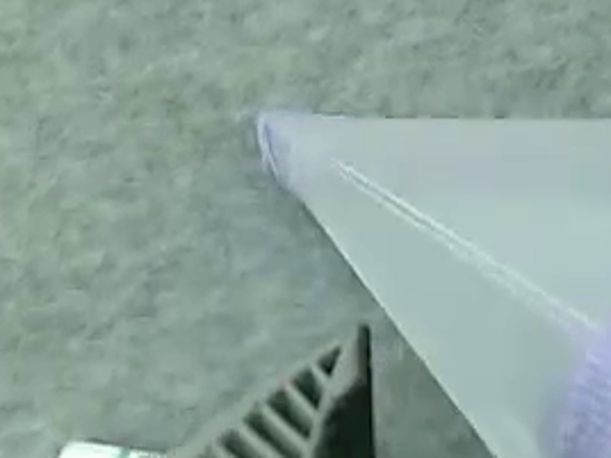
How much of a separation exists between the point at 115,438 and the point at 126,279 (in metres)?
0.049

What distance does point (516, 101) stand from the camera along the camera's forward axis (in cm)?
34.2

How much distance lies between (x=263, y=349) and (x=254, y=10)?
0.139 meters

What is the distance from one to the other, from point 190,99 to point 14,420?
118mm

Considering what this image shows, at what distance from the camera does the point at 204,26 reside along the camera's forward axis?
0.365m

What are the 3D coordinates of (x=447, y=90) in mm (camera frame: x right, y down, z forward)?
(48, -47, 346)

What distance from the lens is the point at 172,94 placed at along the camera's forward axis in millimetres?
345

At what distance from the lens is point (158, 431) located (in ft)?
0.892

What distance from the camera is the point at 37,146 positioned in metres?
0.332

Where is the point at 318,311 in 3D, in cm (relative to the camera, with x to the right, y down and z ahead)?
(0.4, 2.3, 29.3)

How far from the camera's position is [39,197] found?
31.9 centimetres

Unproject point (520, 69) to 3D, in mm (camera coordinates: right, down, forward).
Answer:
(75, -56, 351)

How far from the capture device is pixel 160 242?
30.8 cm

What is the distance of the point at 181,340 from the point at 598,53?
179 mm

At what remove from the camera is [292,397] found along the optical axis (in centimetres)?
10.9

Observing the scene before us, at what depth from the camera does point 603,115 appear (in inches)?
13.26

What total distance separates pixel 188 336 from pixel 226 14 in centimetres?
13.2
